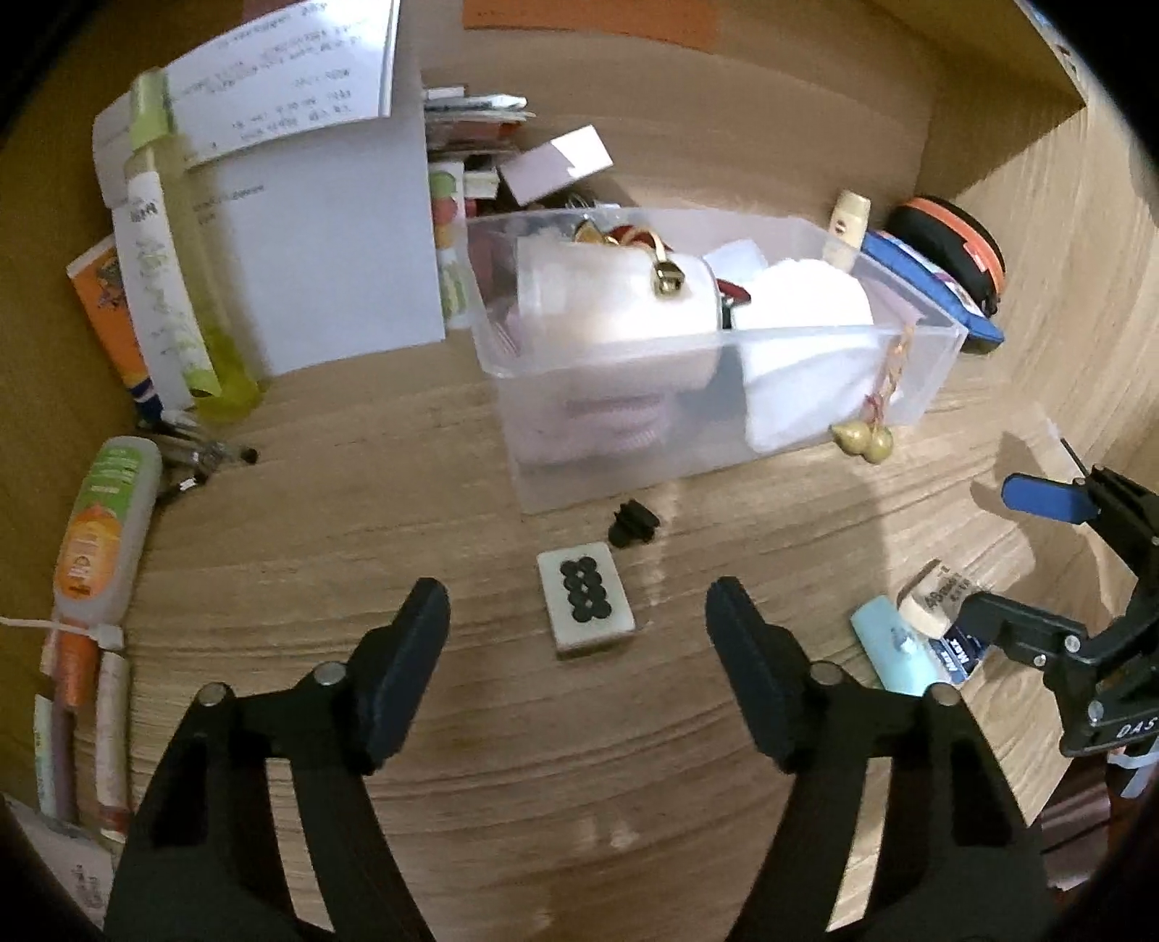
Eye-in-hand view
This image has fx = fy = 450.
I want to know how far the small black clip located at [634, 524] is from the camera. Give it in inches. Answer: 6.5
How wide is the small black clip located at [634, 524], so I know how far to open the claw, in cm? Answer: 1.7
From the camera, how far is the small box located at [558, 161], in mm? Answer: 245
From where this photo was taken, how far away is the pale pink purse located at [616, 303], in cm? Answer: 12.8
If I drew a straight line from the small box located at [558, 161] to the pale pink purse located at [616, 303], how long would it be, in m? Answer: 0.195
